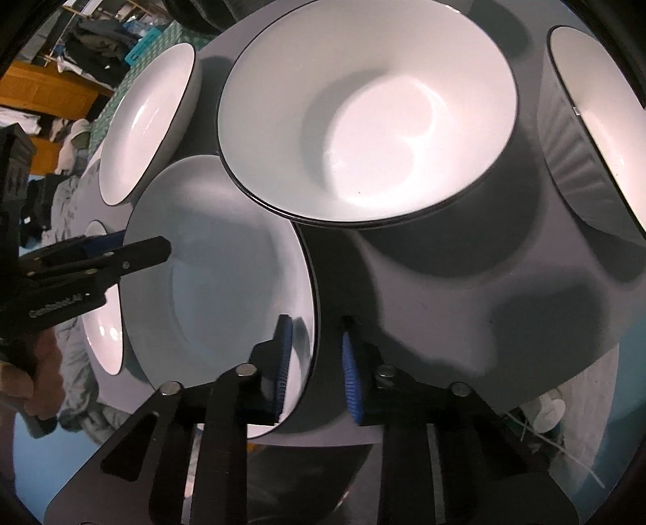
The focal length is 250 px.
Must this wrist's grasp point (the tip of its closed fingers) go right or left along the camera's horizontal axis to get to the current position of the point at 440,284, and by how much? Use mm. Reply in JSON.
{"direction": "right", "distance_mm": 68}

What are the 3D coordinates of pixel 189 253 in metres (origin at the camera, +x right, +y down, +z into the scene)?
(-0.097, -0.007, 0.179)

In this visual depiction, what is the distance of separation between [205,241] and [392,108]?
15.7 cm

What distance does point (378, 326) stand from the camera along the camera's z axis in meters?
0.138

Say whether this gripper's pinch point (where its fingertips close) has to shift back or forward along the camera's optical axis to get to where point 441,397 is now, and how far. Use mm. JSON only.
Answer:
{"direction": "back", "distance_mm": 67}

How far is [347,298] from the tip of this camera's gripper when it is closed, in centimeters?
2.8

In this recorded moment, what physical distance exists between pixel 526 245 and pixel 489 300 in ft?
0.130

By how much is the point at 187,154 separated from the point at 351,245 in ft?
0.561

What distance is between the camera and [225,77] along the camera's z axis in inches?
7.08

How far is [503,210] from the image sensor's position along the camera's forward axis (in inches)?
4.27

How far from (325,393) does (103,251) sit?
22.2 centimetres

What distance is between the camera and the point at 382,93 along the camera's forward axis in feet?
0.419

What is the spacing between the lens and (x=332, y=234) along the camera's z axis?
0.482ft

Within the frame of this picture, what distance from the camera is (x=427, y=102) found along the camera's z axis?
118 millimetres

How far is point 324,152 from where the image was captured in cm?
14.1

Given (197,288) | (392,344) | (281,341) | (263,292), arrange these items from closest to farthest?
(281,341) → (392,344) → (263,292) → (197,288)

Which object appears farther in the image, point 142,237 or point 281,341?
point 142,237

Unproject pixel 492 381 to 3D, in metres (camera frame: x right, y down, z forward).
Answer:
(0.108, 0.072, 0.110)

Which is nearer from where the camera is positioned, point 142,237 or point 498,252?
point 498,252

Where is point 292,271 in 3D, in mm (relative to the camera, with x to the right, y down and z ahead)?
(-12, 5, 141)

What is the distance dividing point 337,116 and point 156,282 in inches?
7.71

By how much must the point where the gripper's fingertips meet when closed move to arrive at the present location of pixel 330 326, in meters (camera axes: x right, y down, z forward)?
(0.009, 0.003, 0.019)

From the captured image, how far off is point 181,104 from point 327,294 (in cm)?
19.5

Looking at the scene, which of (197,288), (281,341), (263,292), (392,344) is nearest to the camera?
(281,341)

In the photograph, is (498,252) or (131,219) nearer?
(498,252)

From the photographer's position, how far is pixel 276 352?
89 millimetres

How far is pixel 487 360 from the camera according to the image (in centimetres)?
11.2
